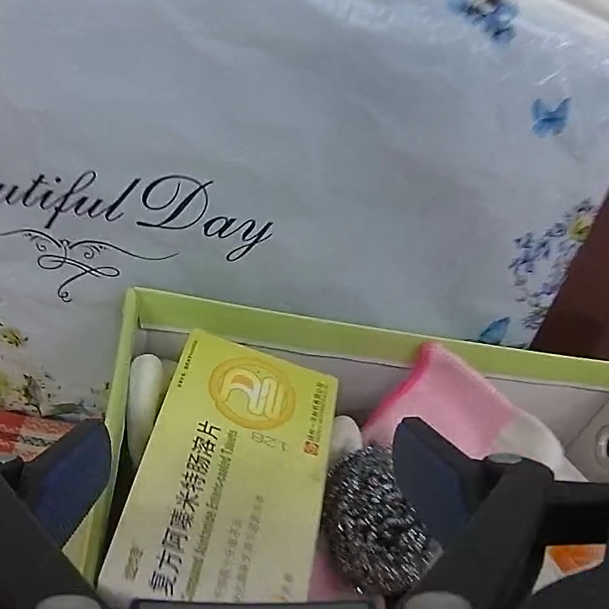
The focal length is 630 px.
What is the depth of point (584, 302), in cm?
30.0
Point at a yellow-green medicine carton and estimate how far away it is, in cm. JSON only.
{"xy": [219, 521], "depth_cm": 19.9}
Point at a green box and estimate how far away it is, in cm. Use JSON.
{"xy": [598, 407], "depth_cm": 32.1}
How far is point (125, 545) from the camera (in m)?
0.183
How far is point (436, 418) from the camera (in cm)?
26.8
